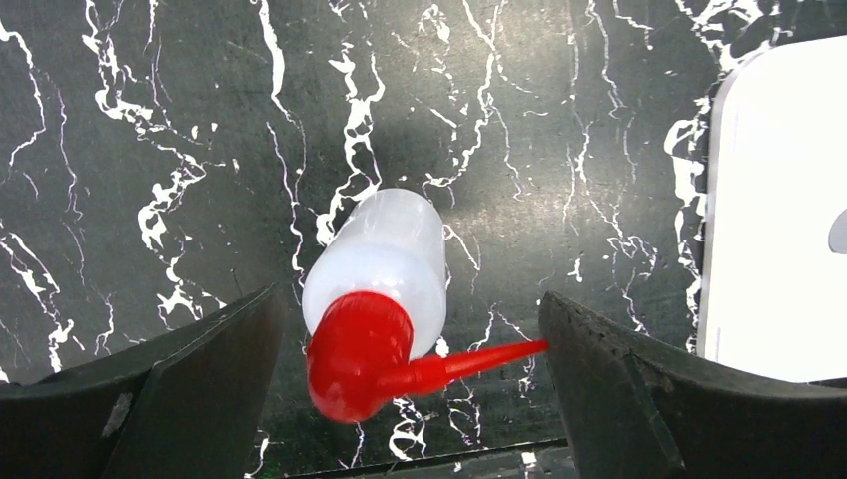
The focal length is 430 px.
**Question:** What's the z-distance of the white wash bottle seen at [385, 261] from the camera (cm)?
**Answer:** The depth is 16.0 centimeters.

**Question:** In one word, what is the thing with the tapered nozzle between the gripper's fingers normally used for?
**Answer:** Dispensing

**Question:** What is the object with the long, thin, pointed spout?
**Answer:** A plastic squeeze bottle

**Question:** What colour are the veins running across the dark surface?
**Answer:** The veins are white.

